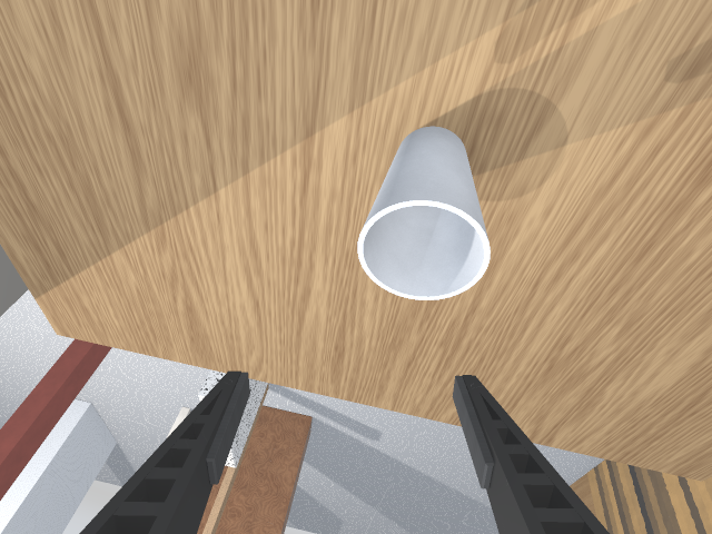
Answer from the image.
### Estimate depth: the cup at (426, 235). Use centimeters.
27.2cm

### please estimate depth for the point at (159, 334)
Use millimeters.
509mm

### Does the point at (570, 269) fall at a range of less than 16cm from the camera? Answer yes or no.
No

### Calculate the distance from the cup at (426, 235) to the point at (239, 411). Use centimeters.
18.1cm

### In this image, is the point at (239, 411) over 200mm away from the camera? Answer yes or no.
No

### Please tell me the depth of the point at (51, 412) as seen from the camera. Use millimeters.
1589mm

